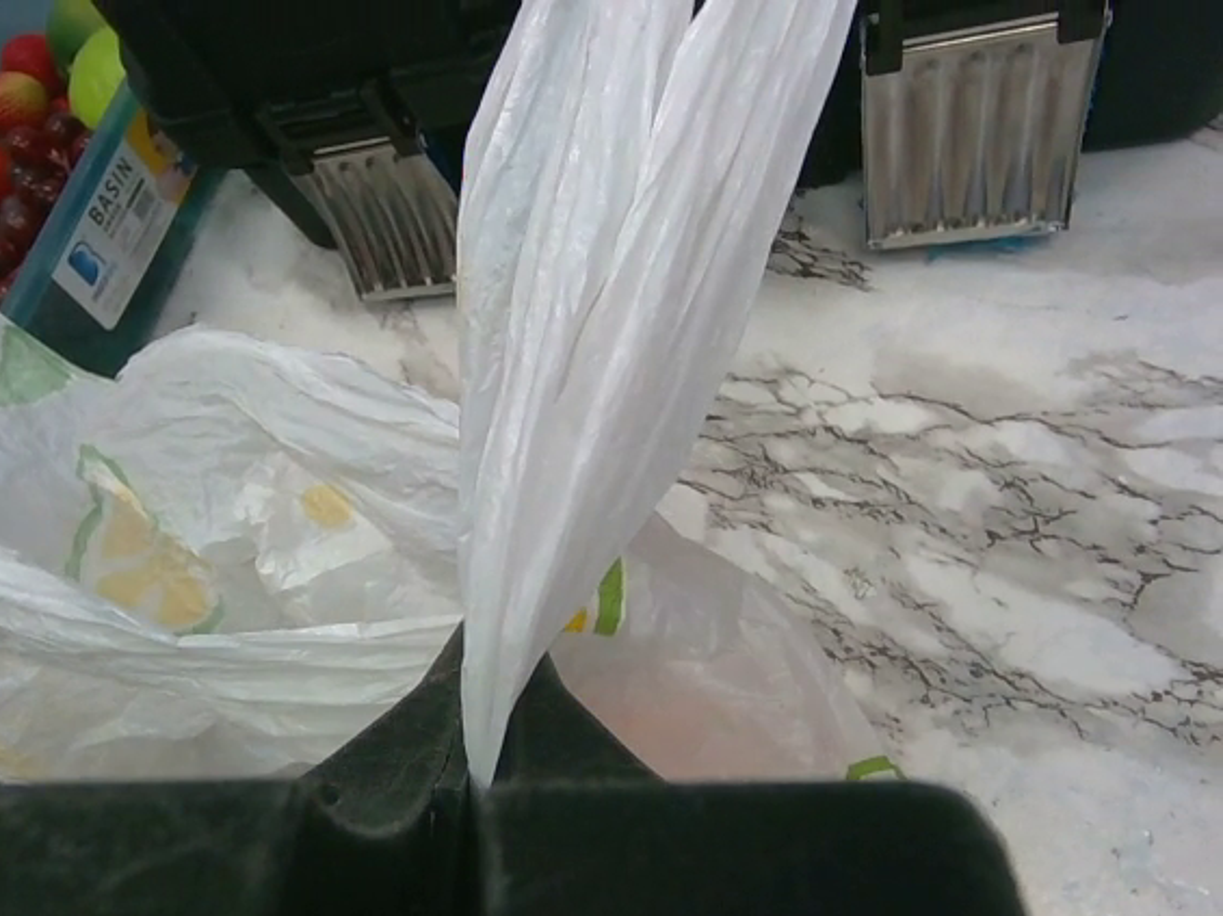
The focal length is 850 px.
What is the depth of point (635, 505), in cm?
9.9
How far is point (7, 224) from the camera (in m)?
0.400
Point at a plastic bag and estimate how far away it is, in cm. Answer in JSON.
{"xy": [639, 139], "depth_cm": 8.9}
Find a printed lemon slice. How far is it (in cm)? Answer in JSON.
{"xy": [128, 561], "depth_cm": 19.5}
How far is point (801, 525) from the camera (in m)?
0.289
